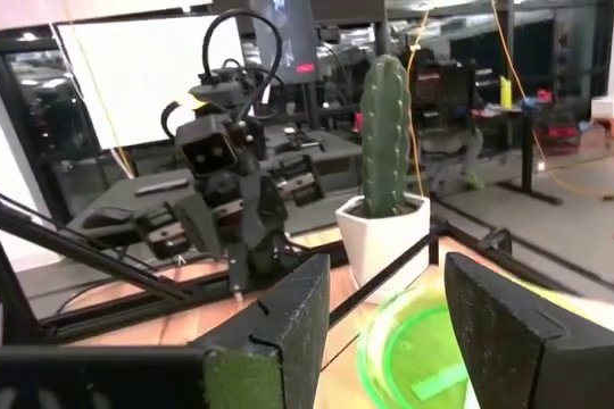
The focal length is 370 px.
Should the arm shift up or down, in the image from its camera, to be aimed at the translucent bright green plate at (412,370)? Down
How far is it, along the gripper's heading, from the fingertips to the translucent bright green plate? 3.5in
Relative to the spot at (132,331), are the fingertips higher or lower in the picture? Higher
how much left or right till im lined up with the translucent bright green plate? Right 1.0in
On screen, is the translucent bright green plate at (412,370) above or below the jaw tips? Below
